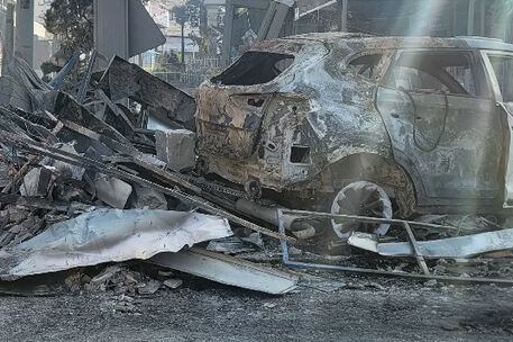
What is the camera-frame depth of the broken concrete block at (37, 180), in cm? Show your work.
Edges: (19, 187), (52, 186)
Physical size across the line of sight ~ 29.9 cm
Apparent size = sqrt((52 - 19)**2 + (187 - 186)**2) = 33 px
Focal length ~ 720 px
Depth = focal length * physical size / apparent size = 720 * 29.9 / 33 = 652.4 cm
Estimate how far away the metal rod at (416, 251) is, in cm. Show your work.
Edges: (403, 221), (427, 276)
Physical size across the line of sight ~ 44.7 cm
Apparent size = sqrt((427 - 403)**2 + (276 - 221)**2) = 60 px
Depth = focal length * physical size / apparent size = 720 * 44.7 / 60 = 536.4 cm
